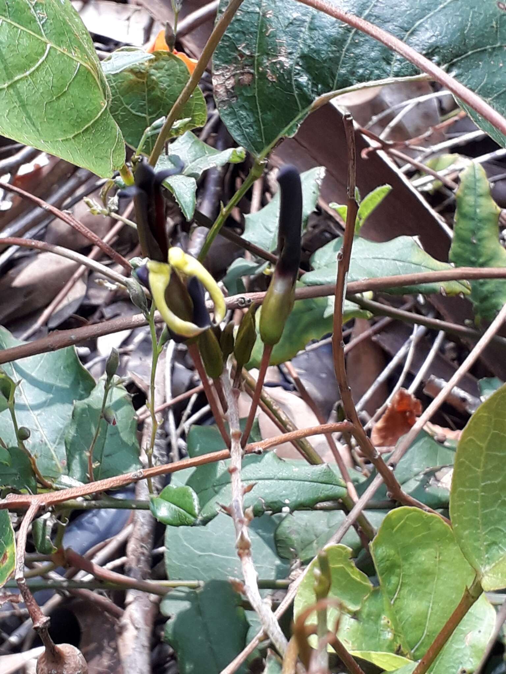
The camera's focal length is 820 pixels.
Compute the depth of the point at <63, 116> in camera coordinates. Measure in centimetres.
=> 17.0 cm or so.
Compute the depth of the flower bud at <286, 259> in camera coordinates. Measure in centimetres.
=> 15.4 cm or so.
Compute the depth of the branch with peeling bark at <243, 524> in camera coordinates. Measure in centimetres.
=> 13.4 cm or so.
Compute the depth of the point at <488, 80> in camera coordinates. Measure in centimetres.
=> 18.2 cm or so.
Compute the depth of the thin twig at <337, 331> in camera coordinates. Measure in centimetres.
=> 17.0 cm or so.
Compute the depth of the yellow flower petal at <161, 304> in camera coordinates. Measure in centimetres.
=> 14.1 cm or so.
